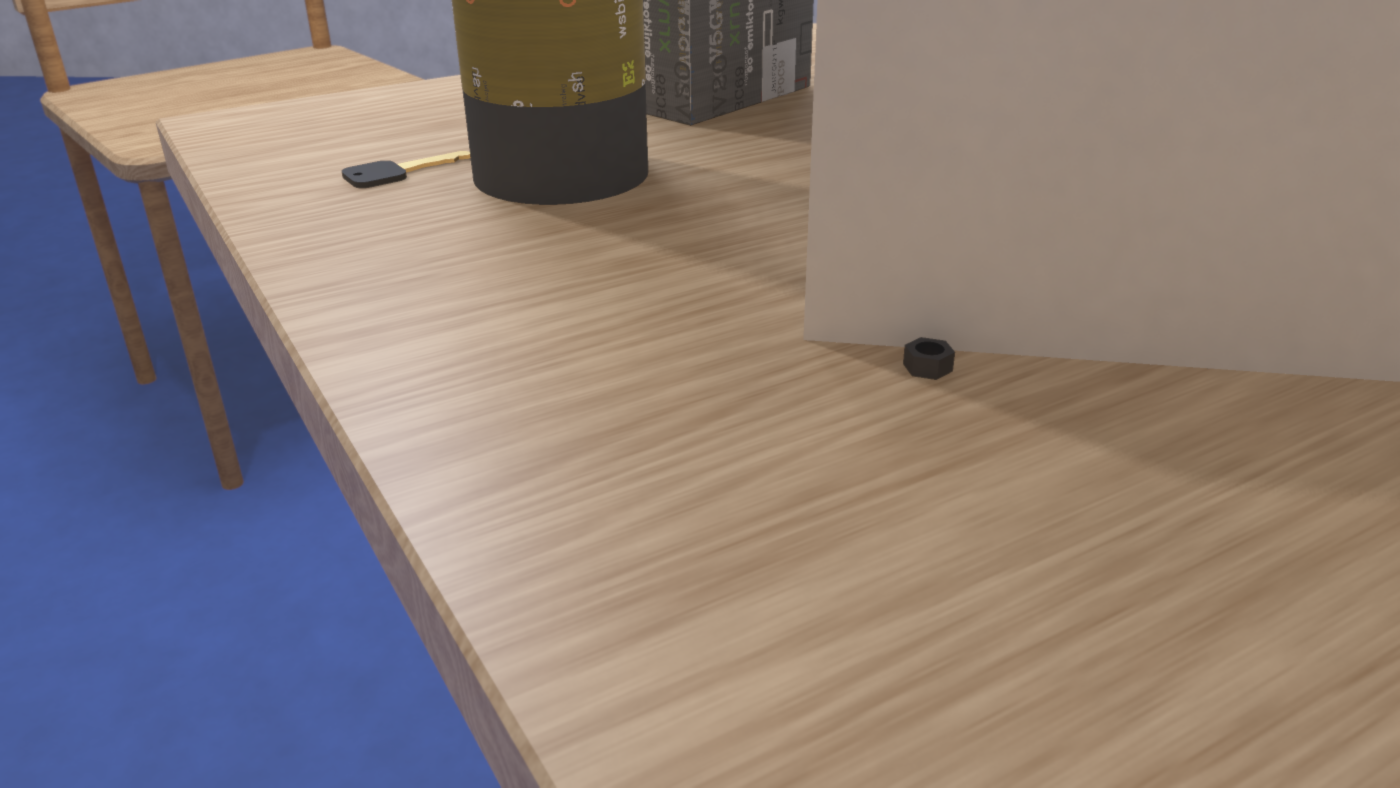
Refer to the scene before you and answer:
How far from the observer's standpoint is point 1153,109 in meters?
0.292

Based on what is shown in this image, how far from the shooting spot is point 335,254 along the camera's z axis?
40.7cm

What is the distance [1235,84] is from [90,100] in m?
1.557

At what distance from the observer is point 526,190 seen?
44.7 centimetres

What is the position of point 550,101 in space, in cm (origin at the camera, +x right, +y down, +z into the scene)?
(-5.8, -11.3, 42.7)

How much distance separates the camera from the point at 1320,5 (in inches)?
10.75

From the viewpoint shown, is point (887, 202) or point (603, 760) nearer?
point (603, 760)

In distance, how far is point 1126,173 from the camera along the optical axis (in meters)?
0.301

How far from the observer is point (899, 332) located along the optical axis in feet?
1.106

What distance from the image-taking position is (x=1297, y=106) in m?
0.286

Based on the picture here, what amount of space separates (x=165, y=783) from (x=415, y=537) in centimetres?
98.4

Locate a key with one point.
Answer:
(393, 170)

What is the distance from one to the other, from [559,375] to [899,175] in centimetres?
11.4

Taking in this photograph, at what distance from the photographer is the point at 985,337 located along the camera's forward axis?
333 mm

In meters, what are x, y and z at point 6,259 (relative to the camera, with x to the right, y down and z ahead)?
(-1.372, -0.266, 2.184)

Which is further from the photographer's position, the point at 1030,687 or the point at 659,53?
the point at 659,53

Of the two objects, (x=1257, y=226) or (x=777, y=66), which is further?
(x=777, y=66)
